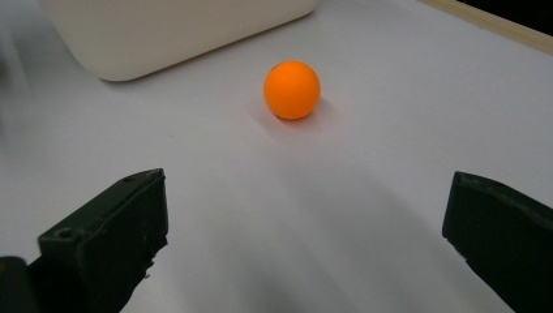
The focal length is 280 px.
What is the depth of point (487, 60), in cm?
25.8
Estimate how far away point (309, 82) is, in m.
0.187
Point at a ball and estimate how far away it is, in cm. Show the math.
Position in the image: (291, 90)
Endpoints: (292, 60), (292, 120)
Apparent size = 120 - 60 = 60 px
Real size: about 4.0 cm
Depth = focal length * real size / apparent size = 280 * 4.0 / 60 = 18.7 cm
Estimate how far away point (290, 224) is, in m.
0.157
